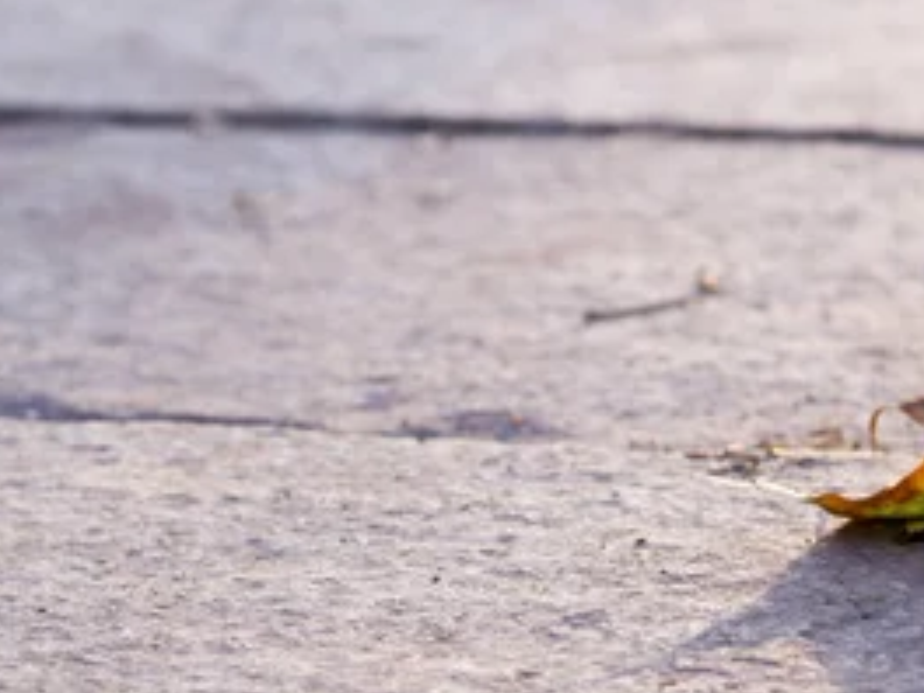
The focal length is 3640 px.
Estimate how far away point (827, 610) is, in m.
0.611
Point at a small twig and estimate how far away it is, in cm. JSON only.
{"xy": [659, 306], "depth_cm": 77.8}
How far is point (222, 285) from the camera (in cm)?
79.6
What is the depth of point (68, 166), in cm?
89.2
